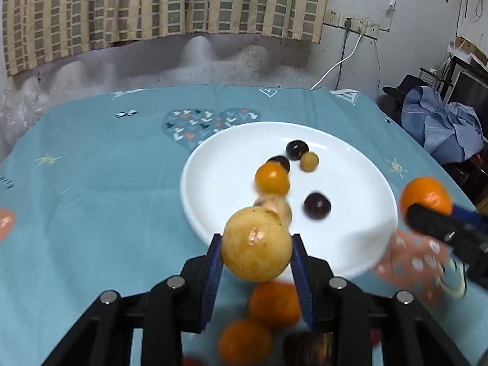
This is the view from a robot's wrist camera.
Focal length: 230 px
Query: How wide is the yellow fruit at pixel [256, 248], for grasping purposes? Tell me briefly.
Result: 3.4 cm wide.
Query: Quick check: the dark brown fruit at pixel [316, 205] wider than 5.9 cm?
Result: Nope.
Query: Guess how far the dark brown fruit at pixel [316, 205] is from the lens. Answer in a sentence.
Result: The depth is 24.1 cm.
